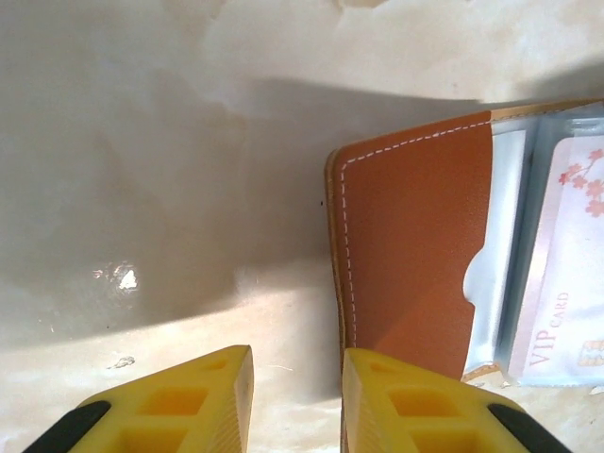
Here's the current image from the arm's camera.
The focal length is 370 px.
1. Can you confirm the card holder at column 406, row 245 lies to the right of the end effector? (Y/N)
Y
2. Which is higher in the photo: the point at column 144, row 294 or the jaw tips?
the point at column 144, row 294
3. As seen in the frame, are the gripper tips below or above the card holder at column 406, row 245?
below
